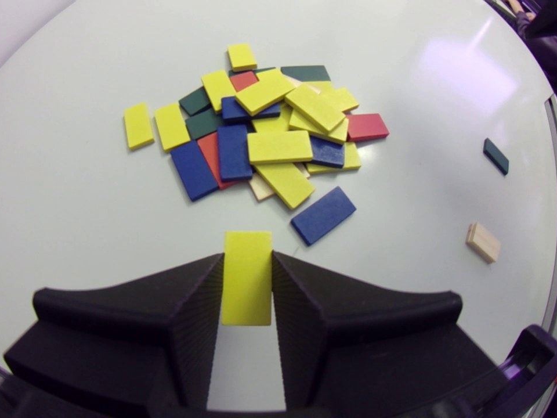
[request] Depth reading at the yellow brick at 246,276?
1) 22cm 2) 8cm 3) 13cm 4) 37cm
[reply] 3
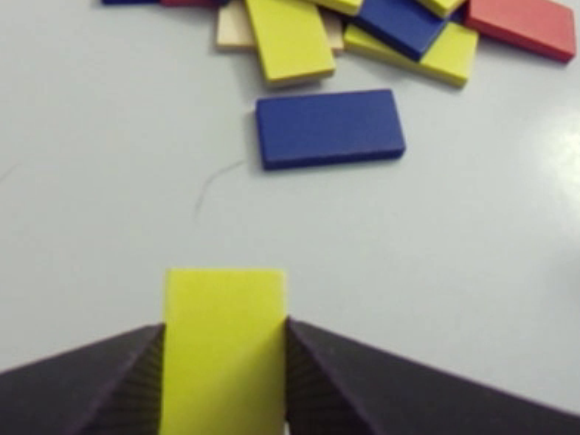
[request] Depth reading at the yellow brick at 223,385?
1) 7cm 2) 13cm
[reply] 2
